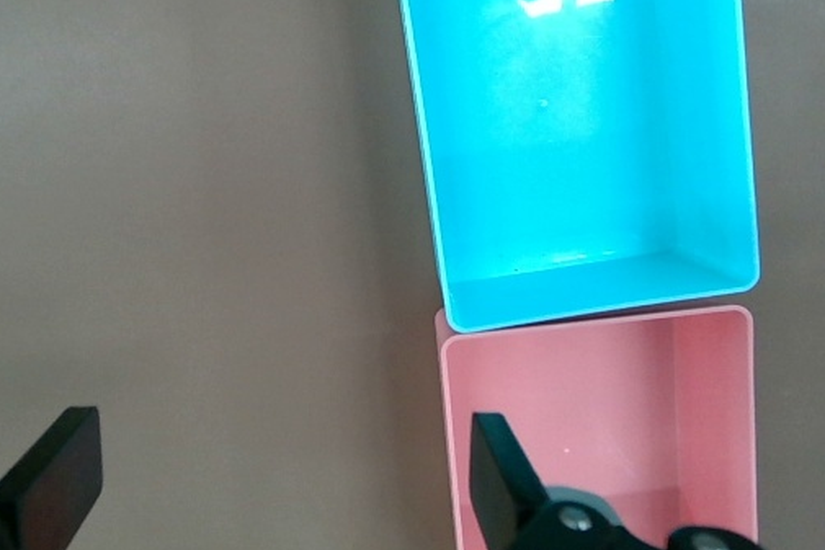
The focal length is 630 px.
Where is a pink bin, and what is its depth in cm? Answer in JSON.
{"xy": [628, 410], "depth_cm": 59.3}
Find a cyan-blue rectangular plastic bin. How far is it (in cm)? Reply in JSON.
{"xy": [574, 10], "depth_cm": 55.5}
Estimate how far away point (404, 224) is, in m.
0.577
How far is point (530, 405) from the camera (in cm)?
59.4
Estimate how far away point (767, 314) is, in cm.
57.9
